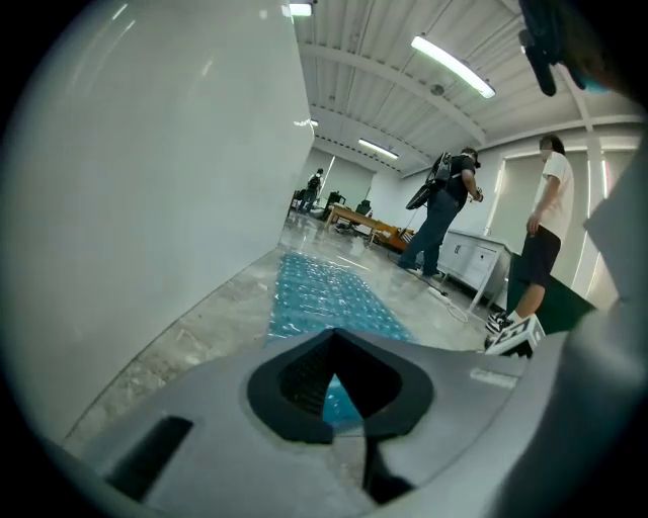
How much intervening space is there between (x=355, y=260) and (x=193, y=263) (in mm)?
997

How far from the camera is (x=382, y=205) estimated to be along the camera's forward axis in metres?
5.27

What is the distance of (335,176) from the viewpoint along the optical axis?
17.007 ft

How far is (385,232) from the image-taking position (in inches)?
159.98

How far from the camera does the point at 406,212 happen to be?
14.302 feet

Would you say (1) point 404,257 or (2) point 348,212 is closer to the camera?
(1) point 404,257

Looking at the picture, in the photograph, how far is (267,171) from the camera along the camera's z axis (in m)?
0.37

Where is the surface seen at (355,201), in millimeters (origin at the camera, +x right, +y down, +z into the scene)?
(1007, -2022, 5357)

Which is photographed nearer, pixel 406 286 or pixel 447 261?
pixel 406 286

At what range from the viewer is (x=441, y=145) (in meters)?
2.65

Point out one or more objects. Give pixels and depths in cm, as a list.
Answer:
- mat (329, 298): 47.1 cm

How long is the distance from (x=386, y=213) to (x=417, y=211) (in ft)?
5.13

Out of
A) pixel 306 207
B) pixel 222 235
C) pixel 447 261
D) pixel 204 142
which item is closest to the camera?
pixel 204 142

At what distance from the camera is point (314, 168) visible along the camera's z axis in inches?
199.27

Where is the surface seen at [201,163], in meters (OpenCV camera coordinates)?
(-0.176, -0.131, 0.159)

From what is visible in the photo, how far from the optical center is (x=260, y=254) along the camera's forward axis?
1.826 ft

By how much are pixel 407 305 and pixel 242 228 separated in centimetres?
71.3

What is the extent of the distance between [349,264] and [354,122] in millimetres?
4297
